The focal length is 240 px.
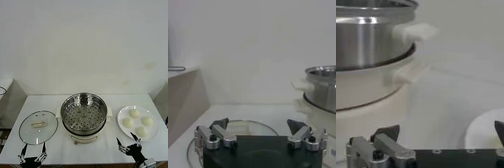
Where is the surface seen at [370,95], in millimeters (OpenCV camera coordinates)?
(-63, 15, 313)

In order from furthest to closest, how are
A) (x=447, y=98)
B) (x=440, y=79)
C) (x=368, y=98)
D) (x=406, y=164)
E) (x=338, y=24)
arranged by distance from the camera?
(x=440, y=79)
(x=447, y=98)
(x=368, y=98)
(x=338, y=24)
(x=406, y=164)

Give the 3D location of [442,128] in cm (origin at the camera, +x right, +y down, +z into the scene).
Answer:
(4.7, 8.9, 47.6)

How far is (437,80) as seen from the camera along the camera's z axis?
26.69 inches

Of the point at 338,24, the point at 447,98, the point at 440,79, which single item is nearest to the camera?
the point at 338,24

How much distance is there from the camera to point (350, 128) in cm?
31.2

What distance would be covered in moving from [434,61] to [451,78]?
0.229 ft

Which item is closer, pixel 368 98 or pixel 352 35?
pixel 352 35

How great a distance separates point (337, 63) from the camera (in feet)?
0.89

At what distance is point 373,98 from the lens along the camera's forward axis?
31.9 cm

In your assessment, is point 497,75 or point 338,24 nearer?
point 338,24

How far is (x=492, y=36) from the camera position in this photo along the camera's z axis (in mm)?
614

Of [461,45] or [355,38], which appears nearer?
[355,38]

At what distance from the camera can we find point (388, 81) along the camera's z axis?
12.64 inches

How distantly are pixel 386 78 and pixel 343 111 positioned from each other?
0.07 metres

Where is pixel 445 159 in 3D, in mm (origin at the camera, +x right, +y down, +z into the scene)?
(17, 50, 158)

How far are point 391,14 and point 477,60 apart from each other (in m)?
0.41

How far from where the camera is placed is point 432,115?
0.51m

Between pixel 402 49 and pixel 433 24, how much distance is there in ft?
1.21

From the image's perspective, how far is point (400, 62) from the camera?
31.7cm

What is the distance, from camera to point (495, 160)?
0.15 meters

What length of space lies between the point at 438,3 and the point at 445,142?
15.52 inches

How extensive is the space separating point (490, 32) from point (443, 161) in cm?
52.3
